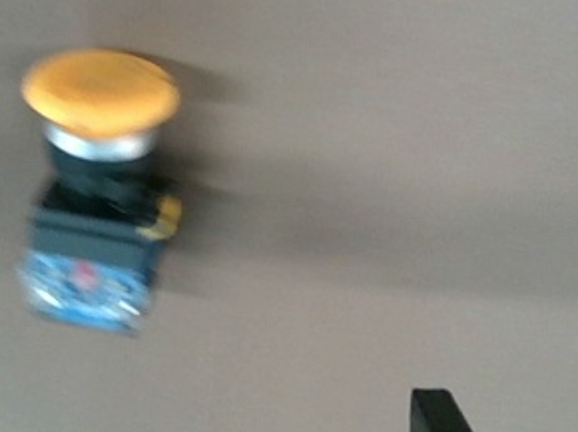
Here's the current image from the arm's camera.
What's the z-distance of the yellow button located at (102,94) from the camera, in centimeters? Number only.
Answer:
20.0
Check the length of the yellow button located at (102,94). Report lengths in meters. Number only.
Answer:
0.041
